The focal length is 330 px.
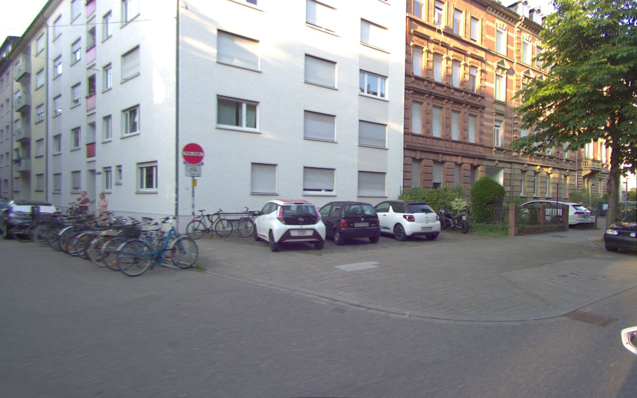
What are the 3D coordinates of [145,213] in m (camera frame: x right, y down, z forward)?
(-8.21, 0.55, 15.25)

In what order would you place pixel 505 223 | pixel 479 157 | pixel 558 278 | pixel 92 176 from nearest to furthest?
pixel 558 278 → pixel 505 223 → pixel 92 176 → pixel 479 157

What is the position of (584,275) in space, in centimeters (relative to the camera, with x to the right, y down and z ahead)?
(563, 153, 699)

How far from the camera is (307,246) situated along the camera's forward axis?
9.98m

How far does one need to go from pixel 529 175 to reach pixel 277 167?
77.6 ft

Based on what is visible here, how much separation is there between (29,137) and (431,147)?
111 feet

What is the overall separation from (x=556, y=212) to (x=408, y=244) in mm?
10964

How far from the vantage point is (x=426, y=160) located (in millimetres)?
21347

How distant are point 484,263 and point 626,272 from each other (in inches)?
116

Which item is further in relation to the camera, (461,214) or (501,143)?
(501,143)

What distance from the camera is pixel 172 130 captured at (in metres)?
13.7

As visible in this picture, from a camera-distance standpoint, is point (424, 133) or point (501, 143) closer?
point (424, 133)

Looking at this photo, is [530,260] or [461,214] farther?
[461,214]

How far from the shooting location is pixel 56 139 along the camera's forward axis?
24.5m

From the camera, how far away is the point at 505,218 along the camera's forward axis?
14834 mm

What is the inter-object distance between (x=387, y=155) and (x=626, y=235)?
11.7 meters

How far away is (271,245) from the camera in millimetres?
9298

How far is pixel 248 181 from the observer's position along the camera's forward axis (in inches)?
597

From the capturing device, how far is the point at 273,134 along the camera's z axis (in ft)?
51.5

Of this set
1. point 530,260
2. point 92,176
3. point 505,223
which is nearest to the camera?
point 530,260

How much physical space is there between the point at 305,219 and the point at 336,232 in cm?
183

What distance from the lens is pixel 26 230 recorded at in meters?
11.2

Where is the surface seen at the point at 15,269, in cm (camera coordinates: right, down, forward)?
(-636, 136, 680)
